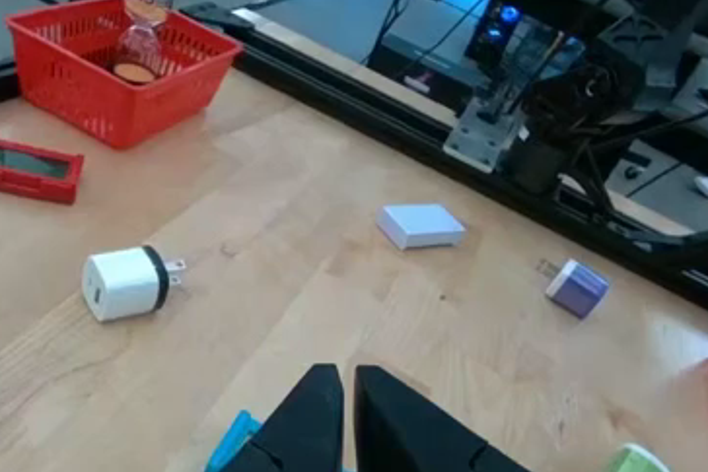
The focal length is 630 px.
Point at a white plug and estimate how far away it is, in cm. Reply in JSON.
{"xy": [129, 276], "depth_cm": 30.6}
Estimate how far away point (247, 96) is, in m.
0.578
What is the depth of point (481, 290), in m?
0.453
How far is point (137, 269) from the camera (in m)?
0.310
